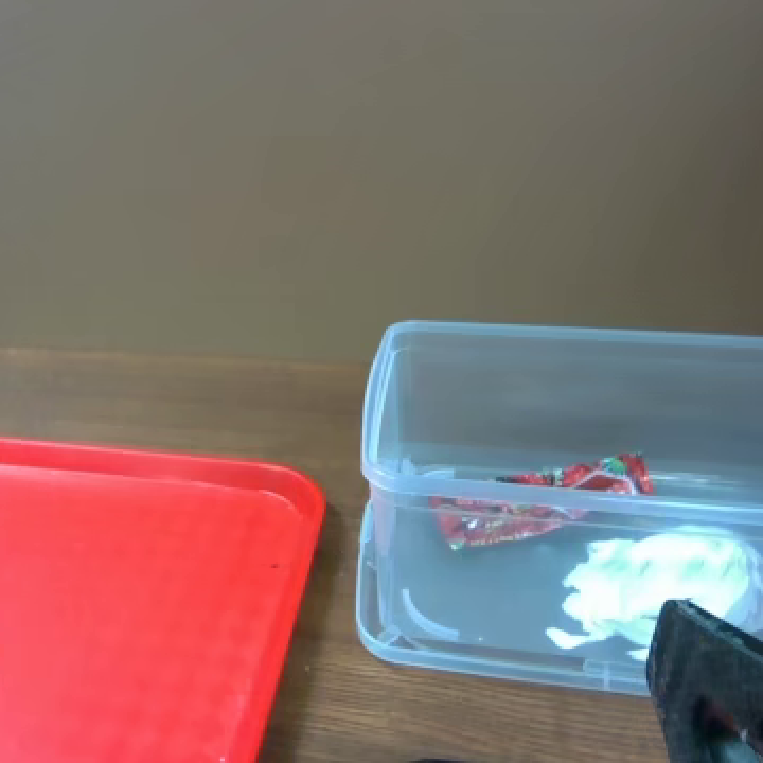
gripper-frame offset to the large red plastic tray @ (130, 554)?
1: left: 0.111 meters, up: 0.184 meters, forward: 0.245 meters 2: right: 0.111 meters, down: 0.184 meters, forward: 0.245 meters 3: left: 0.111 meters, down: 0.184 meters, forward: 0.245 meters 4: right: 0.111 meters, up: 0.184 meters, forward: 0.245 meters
3
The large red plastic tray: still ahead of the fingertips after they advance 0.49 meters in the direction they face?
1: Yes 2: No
2
